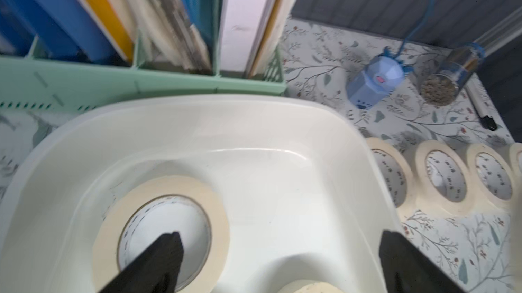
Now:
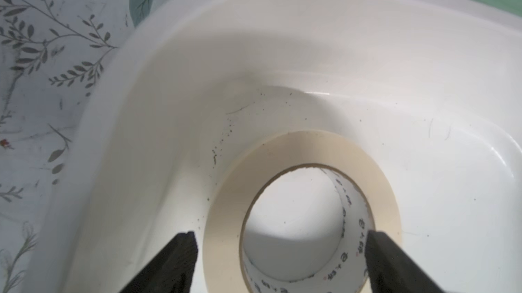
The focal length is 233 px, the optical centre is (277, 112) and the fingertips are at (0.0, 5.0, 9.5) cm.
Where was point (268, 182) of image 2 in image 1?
[132, 215]
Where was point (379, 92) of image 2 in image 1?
[214, 144]
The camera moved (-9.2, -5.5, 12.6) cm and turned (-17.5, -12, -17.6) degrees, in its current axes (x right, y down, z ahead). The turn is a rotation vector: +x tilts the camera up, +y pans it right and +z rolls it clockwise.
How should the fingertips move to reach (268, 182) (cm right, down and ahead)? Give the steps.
Same point in image 1: (132, 215)
Lens distortion: small
With the camera's turn undone = (132, 215) rotated by (17.5, 12, 17.6) degrees = (188, 99)
Parallax in y = 99 - 182 = -83 px
Pixels from centre = 99 - 112 = -13 px
Depth = (focal length · move down - pixels from centre · move ahead) / parallax = (233 · (-5.5) - (-13) · 12.6) / (-83) = (-1281.5 - (-163.8)) / (-83) = -1117.7 / (-83) = 13.5 cm
Right of the camera ≈ -0.5 cm
Down from the camera ≈ 3.8 cm
Offset = (right, down, depth) - fingertips = (-0.5, 3.8, 13.5) - (0.0, 5.0, 9.5) = (-0.5, -1.2, 4.0) cm
Between the fingers? no
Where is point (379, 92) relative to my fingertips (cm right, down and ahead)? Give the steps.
Same point in image 1: (214, 144)
Lens distortion: small
With the camera's turn undone = (214, 144) rotated by (17.5, 12, 17.6) degrees = (268, 60)
Parallax in x = 268 - 379 = -111 px
Pixels from centre = 268 - 277 = -9 px
Depth = (focal length · move right - pixels from centre · move ahead) / parallax = (233 · (-9.2) - (-9) · 12.6) / (-111) = (-2143.6 - (-113.4)) / (-111) = -2030.2 / (-111) = 18.3 cm
Right of the camera = (x - centre x) · depth / focal length = (379 - 277) · 18.3 / 233 = 8.0 cm
Down from the camera = (y - centre y) · depth / focal length = (92 - 112) · 18.3 / 233 = -1.6 cm
Offset = (right, down, depth) - fingertips = (8.0, -1.6, 18.3) - (0.0, 5.0, 9.5) = (8.0, -6.6, 8.8) cm
Between the fingers? no
